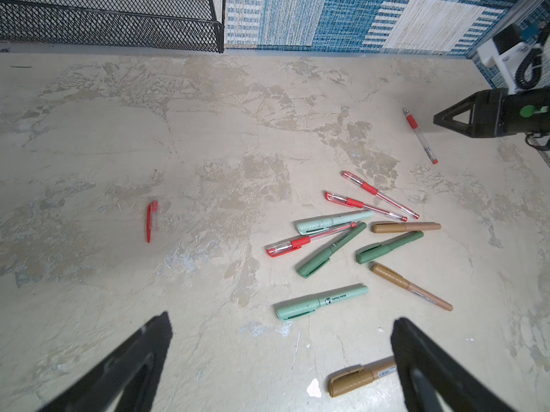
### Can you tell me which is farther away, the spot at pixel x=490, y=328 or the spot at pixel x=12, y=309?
the spot at pixel x=490, y=328

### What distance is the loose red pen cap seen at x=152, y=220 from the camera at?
12.1 in

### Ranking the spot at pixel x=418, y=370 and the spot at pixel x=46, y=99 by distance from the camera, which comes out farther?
the spot at pixel x=46, y=99

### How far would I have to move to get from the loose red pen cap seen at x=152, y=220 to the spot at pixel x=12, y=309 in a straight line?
5.9 in

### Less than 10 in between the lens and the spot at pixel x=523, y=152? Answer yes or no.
no

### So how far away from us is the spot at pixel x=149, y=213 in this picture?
12.1 in

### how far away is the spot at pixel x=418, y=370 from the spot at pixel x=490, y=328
16.8 in

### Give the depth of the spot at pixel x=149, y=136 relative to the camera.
13.8 in

